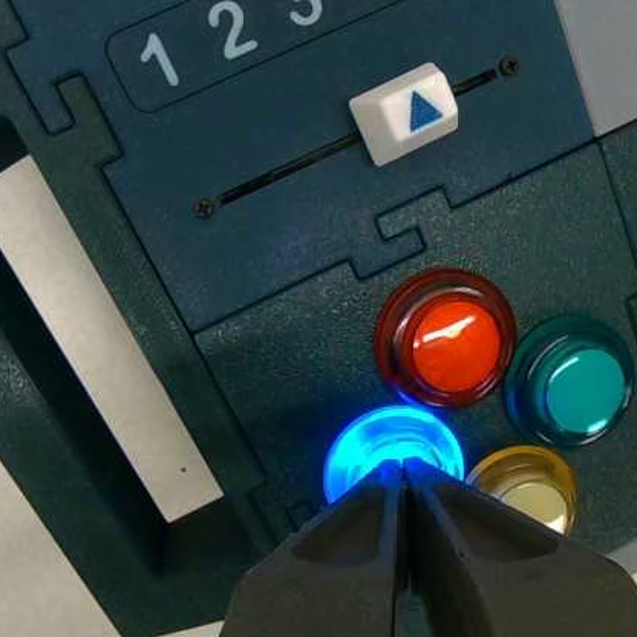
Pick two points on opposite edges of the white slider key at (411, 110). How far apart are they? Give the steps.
Physical size ≈ 1.9 cm
Edge pixels: (361, 136), (452, 90)
Size in the image = √((452 - 361)² + (136 - 90)²) = 102 px
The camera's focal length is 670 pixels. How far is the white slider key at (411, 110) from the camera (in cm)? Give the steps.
Distance = focal length · physical size / size in the image = 670 · 1.9 / 102 = 12.5 cm
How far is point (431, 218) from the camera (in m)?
0.143
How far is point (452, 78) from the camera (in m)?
0.138
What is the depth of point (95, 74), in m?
0.123
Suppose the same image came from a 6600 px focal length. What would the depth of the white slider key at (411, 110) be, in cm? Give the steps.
Distance = focal length · physical size / size in the image = 6600 · 1.9 / 102 = 122.9 cm
